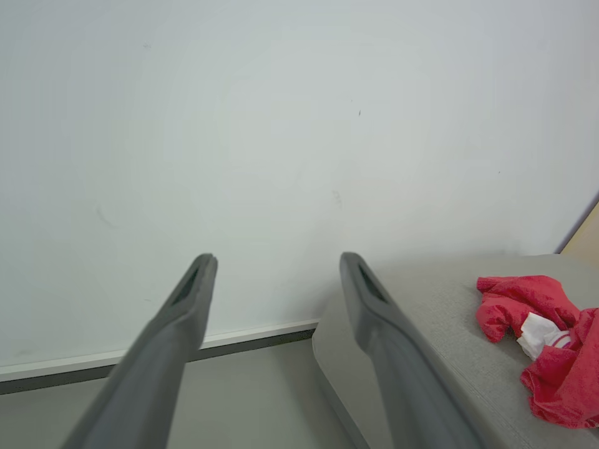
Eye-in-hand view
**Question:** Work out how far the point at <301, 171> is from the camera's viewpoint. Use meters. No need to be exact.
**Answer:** 0.57

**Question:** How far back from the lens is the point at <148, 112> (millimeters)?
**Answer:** 399

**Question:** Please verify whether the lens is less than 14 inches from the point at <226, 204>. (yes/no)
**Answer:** No

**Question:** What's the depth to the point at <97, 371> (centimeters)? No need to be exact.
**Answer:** 55

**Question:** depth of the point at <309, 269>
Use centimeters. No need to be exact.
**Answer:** 72

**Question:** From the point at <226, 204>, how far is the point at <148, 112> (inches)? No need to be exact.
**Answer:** 7

